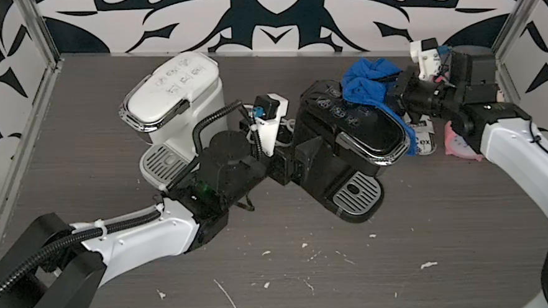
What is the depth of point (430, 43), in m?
0.84
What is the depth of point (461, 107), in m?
0.69
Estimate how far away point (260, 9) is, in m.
1.15
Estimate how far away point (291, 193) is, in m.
0.97
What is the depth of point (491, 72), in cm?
69.1
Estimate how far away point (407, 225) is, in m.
0.94
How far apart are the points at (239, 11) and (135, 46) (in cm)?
29.9
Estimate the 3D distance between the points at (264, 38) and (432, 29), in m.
0.43
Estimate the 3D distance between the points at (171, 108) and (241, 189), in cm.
21.0
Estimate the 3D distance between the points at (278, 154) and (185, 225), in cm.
18.8
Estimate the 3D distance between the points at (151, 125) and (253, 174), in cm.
21.5
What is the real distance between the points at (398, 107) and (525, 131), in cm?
21.8
